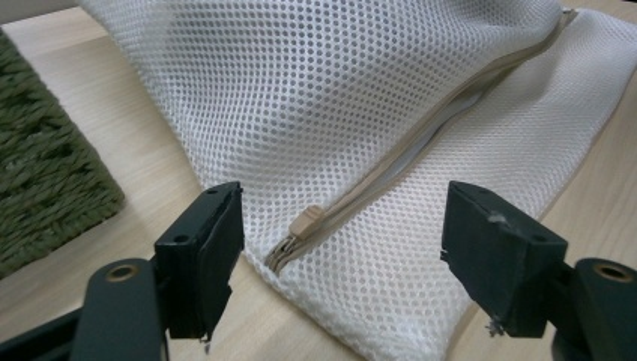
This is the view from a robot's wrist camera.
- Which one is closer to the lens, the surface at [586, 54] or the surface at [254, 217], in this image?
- The surface at [254, 217].
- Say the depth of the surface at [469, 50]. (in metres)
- About 0.182 m.
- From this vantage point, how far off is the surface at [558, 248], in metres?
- About 0.064 m.
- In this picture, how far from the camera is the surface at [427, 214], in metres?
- About 0.164 m.
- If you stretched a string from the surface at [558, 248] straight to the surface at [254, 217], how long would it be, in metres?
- About 0.123 m.
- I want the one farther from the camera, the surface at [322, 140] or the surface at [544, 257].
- The surface at [322, 140].
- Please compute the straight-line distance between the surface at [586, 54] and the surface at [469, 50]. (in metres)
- About 0.168 m.
